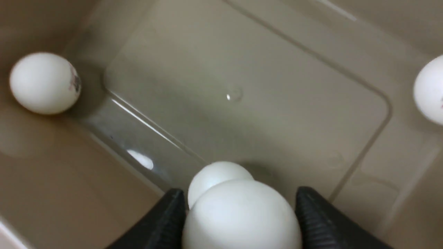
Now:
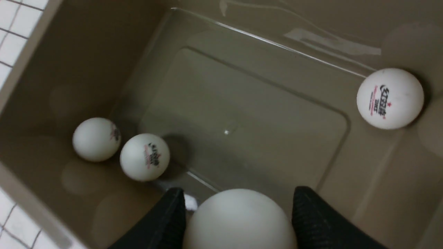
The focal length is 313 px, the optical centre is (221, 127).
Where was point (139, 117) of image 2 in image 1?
[107, 61]
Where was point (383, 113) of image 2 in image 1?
out of view
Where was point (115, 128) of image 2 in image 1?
[75, 74]
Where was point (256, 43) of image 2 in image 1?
out of view
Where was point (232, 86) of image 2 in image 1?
[244, 39]
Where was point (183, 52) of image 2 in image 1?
out of view
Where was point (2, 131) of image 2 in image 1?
out of view
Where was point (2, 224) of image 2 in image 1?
out of view
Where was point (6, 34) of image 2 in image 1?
out of view
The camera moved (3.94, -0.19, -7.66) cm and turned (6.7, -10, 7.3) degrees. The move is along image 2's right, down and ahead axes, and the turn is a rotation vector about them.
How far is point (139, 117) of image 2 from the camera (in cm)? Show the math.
Match in image 1: (107, 61)
Lens distortion: small
With the camera's turn undone = (107, 61) rotated by (-6.7, 10, -7.3) degrees = (162, 111)
Shift in x = 162 − 139 = 23 px
Pixels from centre = 162 − 221 = -59 px
Depth = (focal length × move right − pixels from centre × move ahead) / shift = (313 × 3.94 − (-59) × (-7.66)) / 23 = (1233.22 − 451.94) / 23 = 781.28 / 23 = 34.0 cm
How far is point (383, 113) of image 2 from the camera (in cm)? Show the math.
Match in image 1: out of view, so can't triangulate
Estimated depth ≈ 22.6 cm
